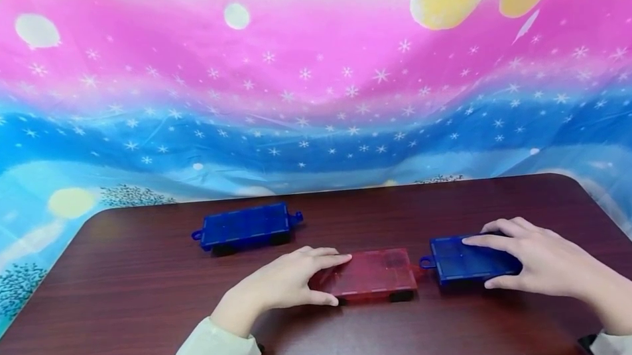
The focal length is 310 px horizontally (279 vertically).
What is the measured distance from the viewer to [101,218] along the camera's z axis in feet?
2.187

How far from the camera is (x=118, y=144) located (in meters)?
0.518

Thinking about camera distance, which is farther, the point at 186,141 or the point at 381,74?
the point at 186,141

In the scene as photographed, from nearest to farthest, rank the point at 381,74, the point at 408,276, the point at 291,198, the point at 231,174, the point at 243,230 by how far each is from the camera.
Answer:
the point at 381,74 → the point at 408,276 → the point at 243,230 → the point at 231,174 → the point at 291,198

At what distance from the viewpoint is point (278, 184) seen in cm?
59.7

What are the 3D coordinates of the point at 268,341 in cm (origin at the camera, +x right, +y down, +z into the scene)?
(-6.7, 25.9, 42.8)

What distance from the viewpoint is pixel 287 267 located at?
383 mm

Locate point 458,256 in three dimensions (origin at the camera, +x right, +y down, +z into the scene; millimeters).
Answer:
(201, 124, 419)

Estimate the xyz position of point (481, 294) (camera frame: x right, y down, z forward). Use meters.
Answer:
(0.250, 0.196, 0.439)

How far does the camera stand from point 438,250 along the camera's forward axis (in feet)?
1.424

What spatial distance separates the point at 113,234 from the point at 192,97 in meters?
0.362

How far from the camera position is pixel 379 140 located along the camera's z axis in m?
0.492

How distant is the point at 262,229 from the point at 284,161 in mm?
134

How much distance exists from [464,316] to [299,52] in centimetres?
45.4

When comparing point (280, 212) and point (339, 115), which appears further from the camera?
point (280, 212)

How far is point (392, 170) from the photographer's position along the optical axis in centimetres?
58.7

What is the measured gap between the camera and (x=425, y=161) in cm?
58.3

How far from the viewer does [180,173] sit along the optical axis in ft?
1.909

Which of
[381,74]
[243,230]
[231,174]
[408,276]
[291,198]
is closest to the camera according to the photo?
[381,74]

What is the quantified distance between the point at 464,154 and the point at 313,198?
0.315m

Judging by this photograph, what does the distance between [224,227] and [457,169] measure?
0.460 metres

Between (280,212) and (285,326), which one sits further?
(280,212)

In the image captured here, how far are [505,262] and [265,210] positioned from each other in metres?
0.394
